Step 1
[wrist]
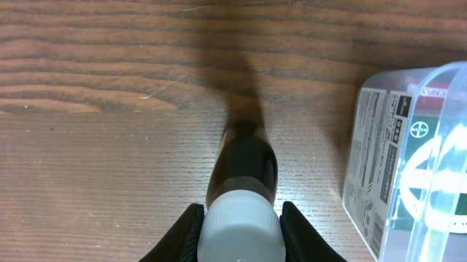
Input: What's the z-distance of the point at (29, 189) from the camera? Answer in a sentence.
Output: From the lens, the point at (29, 189) is about 8.0 in away.
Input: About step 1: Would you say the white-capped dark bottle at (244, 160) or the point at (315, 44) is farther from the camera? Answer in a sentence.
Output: Checking the white-capped dark bottle at (244, 160) against the point at (315, 44), the farther from the camera turns out to be the point at (315, 44).
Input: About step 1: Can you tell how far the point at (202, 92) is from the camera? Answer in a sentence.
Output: Seen from the camera, the point at (202, 92) lies at a depth of 7.0 in.
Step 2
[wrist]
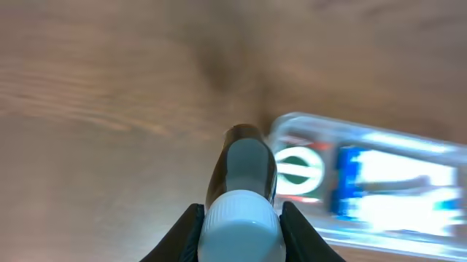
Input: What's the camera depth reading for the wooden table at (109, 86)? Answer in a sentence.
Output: Relative to the camera, the wooden table at (109, 86) sits at a depth of 13.4 in.
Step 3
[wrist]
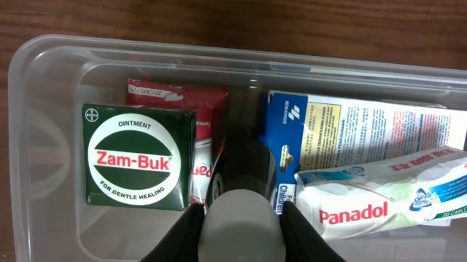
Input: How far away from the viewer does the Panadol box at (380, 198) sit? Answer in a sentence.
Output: The camera sees the Panadol box at (380, 198) at a depth of 6.3 in.
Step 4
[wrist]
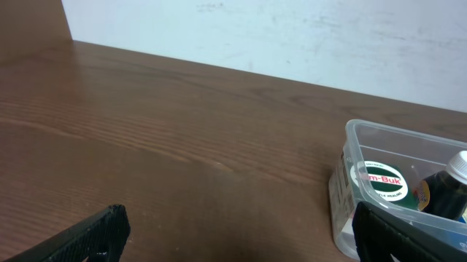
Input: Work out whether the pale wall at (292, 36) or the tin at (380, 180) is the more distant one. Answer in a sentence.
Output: Checking the pale wall at (292, 36) against the tin at (380, 180), the farther from the camera turns out to be the pale wall.
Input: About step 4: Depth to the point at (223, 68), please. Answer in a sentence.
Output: The camera sees the point at (223, 68) at a depth of 23.9 in.
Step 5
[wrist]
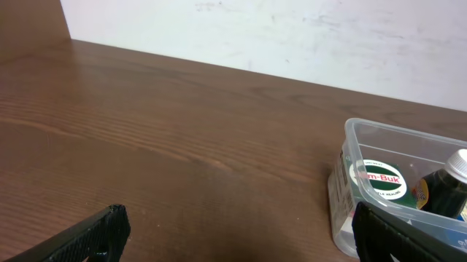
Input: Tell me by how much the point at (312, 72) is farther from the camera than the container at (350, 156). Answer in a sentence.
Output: The range offset of the point at (312, 72) beyond the container at (350, 156) is 13.4 in.
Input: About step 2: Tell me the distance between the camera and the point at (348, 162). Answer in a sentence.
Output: The point at (348, 162) sits 13.4 in from the camera.
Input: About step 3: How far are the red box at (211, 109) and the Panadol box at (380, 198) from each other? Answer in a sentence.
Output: The distance from the red box at (211, 109) to the Panadol box at (380, 198) is 5.1 in.
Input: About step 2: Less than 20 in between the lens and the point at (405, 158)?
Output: yes
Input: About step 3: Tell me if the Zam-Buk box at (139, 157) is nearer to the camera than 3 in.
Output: no
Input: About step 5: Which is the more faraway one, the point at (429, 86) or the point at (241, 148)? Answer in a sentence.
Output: Between the point at (429, 86) and the point at (241, 148), the greater distance from the camera belongs to the point at (429, 86).
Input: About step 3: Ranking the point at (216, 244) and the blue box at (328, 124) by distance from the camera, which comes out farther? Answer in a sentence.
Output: Of the two, the point at (216, 244) and the blue box at (328, 124), the farther is the blue box at (328, 124).
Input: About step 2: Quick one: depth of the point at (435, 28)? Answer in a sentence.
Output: From the lens, the point at (435, 28) is about 16.9 in away.
